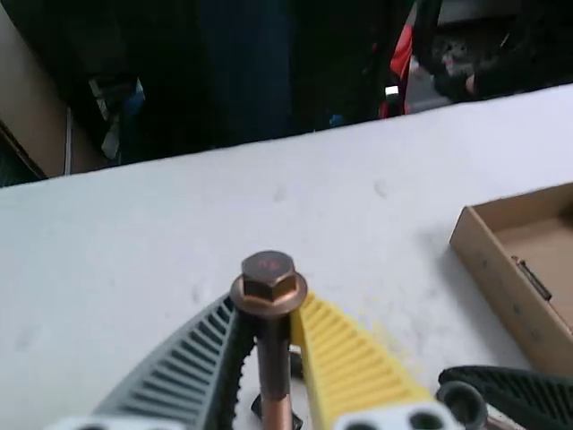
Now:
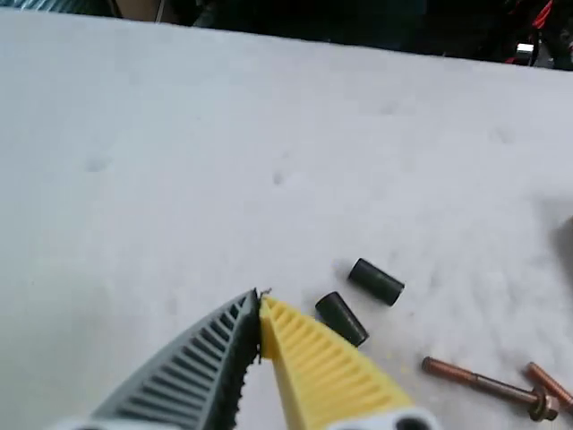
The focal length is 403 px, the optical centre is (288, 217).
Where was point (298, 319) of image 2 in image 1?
on the gripper
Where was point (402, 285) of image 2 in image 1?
hidden
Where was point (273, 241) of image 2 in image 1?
hidden
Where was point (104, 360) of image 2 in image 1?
out of view
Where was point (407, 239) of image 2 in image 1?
hidden
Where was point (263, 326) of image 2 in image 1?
on the gripper
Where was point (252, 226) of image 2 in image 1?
hidden
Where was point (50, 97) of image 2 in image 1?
out of view
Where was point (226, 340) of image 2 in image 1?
on the gripper
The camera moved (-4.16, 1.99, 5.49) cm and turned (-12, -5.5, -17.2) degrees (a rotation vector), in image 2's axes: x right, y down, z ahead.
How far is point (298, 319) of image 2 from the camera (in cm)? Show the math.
In image 1: it moves with the camera, so can't triangulate
Depth ≈ 11.3 cm
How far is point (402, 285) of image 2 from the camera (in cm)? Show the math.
In image 1: hidden, so can't triangulate
Depth ≈ 25.3 cm
